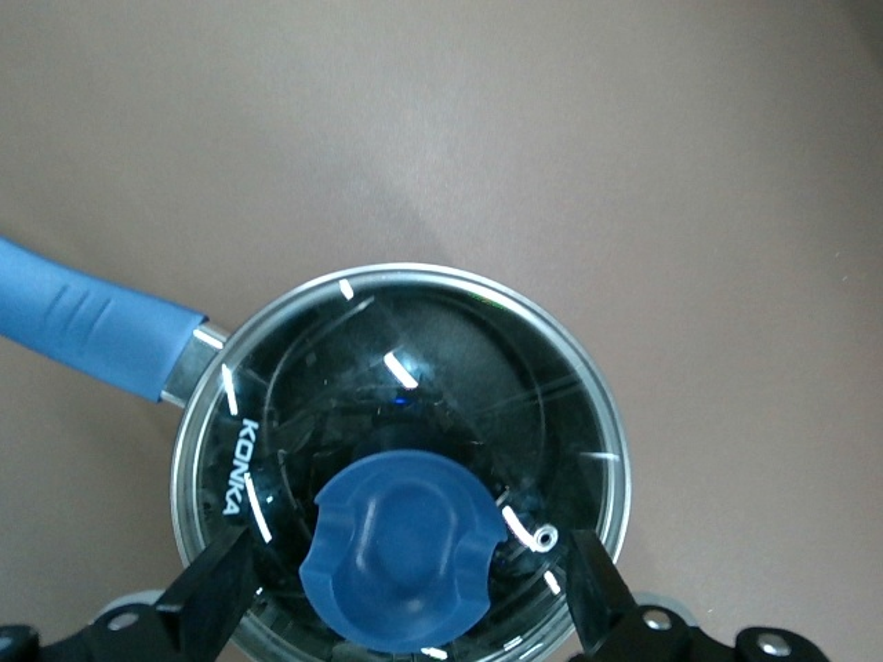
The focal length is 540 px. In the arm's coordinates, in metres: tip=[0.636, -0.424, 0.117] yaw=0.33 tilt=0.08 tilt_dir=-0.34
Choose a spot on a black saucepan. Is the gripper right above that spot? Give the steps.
Black saucepan: pixel (399, 454)
Where the gripper would land: (412, 539)
Error right in the picture ≈ -0.003 m
Error up in the picture ≈ 0.025 m
Picture right, in the arm's axes = (cos(yaw), sin(yaw)) = (cos(0.33), sin(0.33)) = (0.946, 0.324)
Picture up, in the arm's axes = (-sin(yaw), cos(yaw)) = (-0.324, 0.946)
Move = error right × picture right + error up × picture up = -0.003 × (0.946, 0.324) + 0.025 × (-0.324, 0.946) = (-0.011, 0.023) m
Target = tip + move = (0.636, -0.424) + (-0.011, 0.023) = (0.625, -0.401) m
Distance to move = √((-0.011)² + 0.023²) = 0.025 m
Lined up (within 0.02 m)? 0.025 ≥ 0.02, so no
